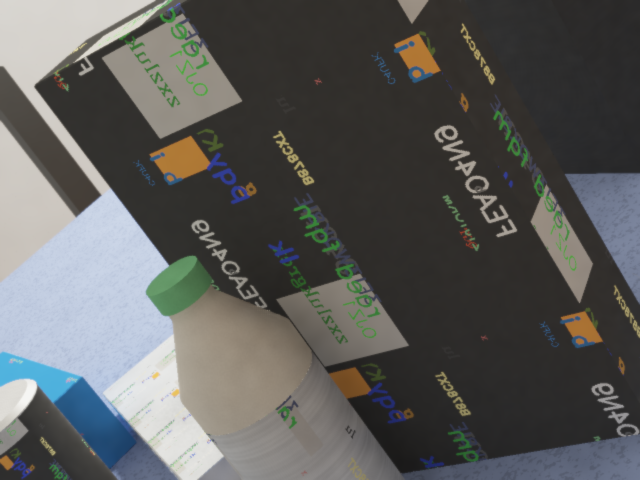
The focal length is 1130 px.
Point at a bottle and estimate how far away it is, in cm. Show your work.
Pixel: (261, 387)
Opposite edges: (205, 432), (313, 353)
Span in the image = √((313 − 205)² + (432 − 353)²) = 134 px
True span ≈ 6.5 cm
Distance = focal length × true span / span in the image = 1130 × 6.5 / 134 = 54.8 cm
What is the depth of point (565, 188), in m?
0.538
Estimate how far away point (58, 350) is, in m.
1.162
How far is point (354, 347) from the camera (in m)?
0.591
